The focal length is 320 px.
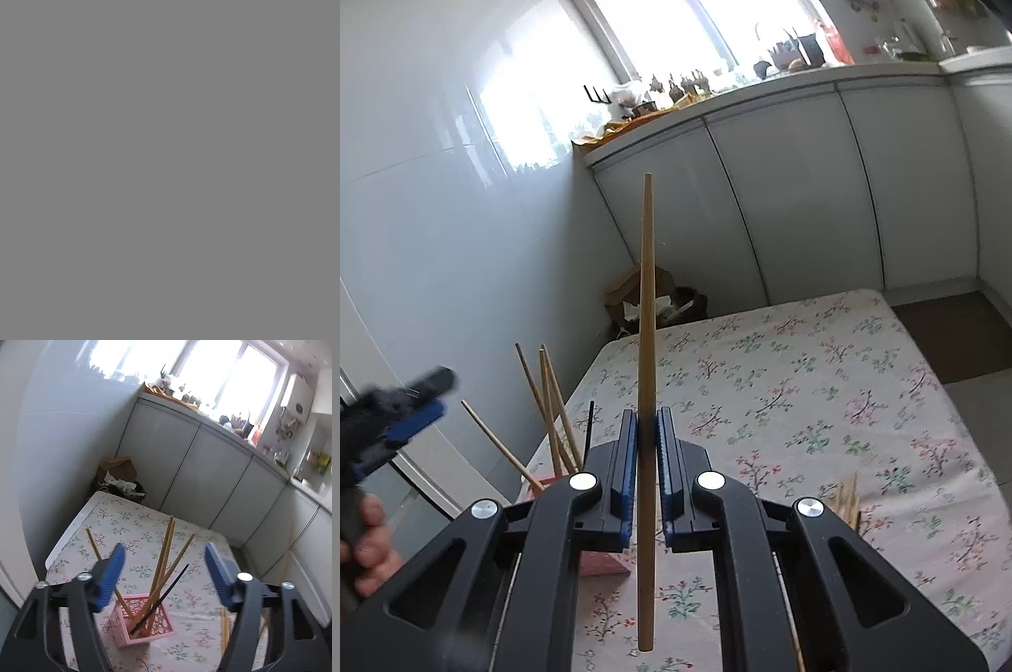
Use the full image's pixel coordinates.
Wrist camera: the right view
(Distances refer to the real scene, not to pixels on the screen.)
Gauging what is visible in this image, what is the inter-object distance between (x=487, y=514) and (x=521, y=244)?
2.316ft

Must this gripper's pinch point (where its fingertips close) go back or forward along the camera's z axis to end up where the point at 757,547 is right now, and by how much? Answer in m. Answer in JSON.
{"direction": "back", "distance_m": 0.074}

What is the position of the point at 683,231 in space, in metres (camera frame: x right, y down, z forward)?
(0.028, -0.322, 0.953)

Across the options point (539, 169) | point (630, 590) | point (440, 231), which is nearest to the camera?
point (630, 590)

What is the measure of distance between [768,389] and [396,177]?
723mm

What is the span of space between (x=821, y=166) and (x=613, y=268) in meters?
0.694

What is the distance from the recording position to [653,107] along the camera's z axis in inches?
47.62

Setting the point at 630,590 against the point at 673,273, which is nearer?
the point at 630,590

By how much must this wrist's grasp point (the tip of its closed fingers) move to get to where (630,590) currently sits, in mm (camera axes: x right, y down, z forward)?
(-28, 207, 106)

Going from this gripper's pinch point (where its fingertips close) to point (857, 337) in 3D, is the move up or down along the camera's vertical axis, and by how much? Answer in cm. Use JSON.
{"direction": "up", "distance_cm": 3.8}

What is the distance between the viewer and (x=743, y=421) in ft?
1.266

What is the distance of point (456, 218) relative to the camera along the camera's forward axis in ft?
1.593

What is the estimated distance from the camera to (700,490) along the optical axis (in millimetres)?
74

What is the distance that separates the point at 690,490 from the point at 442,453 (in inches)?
15.66

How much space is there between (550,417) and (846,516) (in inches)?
11.29

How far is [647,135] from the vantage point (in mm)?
790

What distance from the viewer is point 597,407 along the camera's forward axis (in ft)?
1.683

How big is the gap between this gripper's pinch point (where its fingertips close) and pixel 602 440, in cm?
35.0

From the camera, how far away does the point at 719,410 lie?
0.420 meters

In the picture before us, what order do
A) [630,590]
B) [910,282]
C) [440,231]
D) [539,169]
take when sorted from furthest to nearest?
[910,282], [539,169], [440,231], [630,590]

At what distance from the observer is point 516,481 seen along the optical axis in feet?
1.720

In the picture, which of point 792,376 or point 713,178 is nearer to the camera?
point 792,376

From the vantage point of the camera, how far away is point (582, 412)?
50.8 cm

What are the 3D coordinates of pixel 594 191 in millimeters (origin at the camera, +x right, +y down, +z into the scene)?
(-250, -462, 921)

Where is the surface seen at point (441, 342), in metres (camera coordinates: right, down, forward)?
(-0.402, 0.008, 0.442)

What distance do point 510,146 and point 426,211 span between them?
31.8cm

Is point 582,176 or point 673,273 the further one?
point 673,273
